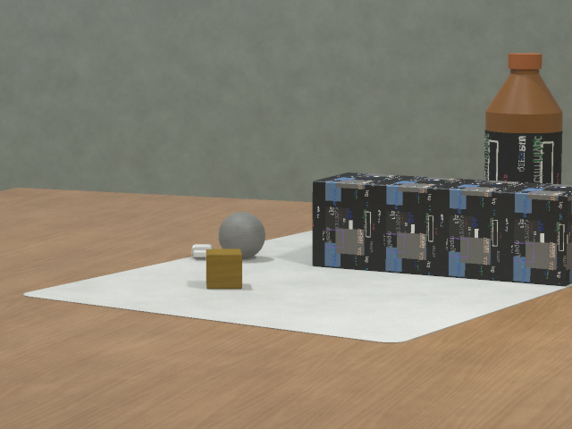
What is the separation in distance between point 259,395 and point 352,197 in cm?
45.9

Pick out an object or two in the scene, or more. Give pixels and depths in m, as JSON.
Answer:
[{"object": "box", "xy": [444, 227], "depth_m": 1.502}, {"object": "ball", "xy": [242, 233], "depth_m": 1.573}]

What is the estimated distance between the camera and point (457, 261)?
59.08 inches

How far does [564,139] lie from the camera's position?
4998 mm

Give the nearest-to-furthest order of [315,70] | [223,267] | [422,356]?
[422,356] < [223,267] < [315,70]

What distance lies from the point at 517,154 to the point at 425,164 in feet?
11.04

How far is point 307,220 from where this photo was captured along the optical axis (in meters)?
1.84

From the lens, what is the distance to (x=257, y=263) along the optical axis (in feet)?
5.16

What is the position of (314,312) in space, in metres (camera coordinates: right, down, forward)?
(0.020, 0.070, 1.353)

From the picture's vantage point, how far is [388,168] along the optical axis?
16.487 ft

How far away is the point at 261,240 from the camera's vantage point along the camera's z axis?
5.192ft

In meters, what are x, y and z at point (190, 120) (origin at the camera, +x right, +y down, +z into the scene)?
(-0.254, -0.252, 5.027)

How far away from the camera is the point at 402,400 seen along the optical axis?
3.557 feet

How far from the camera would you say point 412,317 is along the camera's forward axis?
1334 mm

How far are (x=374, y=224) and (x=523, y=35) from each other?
351.5cm

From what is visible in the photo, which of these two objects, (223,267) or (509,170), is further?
(509,170)

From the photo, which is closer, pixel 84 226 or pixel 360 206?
pixel 360 206
